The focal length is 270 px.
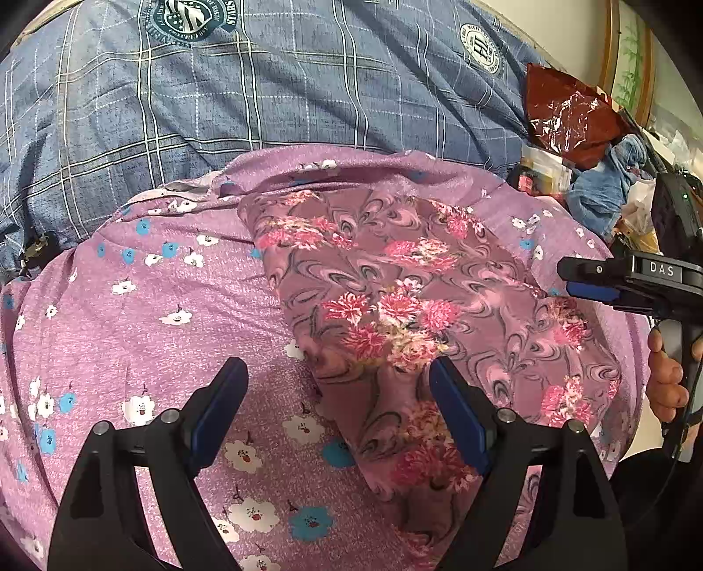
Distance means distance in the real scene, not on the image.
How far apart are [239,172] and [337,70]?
209 mm

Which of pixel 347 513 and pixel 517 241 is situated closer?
pixel 347 513

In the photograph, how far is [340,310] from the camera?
151 millimetres

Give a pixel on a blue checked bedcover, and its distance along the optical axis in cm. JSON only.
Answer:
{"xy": [219, 100], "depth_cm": 25.4}

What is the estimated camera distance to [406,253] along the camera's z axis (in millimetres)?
211

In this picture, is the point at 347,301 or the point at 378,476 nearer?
the point at 378,476

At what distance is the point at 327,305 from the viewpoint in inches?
6.01

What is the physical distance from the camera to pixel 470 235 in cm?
24.4

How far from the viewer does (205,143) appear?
0.893 feet

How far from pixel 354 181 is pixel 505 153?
43.1cm

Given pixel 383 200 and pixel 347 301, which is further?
pixel 383 200

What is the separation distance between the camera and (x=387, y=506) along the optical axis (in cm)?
9.4

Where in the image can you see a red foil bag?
(567, 115)

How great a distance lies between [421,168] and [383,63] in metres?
0.193

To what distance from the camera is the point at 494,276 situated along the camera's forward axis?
19.3 centimetres

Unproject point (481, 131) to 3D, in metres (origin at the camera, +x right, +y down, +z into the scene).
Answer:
(0.276, -0.300, 0.405)

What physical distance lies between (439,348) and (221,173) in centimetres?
27.5

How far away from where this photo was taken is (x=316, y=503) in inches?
4.19

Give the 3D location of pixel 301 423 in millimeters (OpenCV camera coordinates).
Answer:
(-21, 76, 137)
